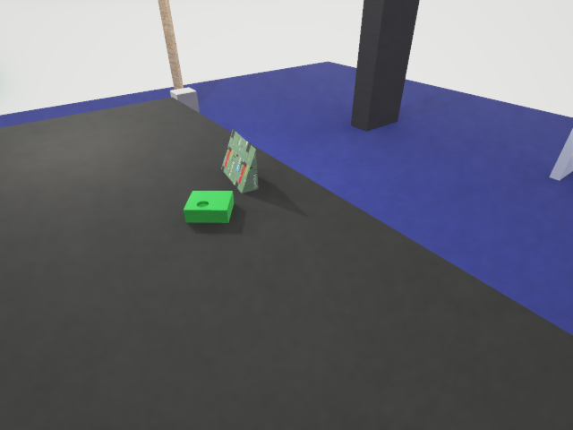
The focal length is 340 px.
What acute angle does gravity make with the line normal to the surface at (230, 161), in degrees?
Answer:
67
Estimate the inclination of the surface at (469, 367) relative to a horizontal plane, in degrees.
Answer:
0
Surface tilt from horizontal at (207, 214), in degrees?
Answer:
88
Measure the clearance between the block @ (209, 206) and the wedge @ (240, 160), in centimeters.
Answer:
4
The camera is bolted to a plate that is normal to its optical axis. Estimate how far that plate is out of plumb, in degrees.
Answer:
34
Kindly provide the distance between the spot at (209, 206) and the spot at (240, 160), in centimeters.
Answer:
16
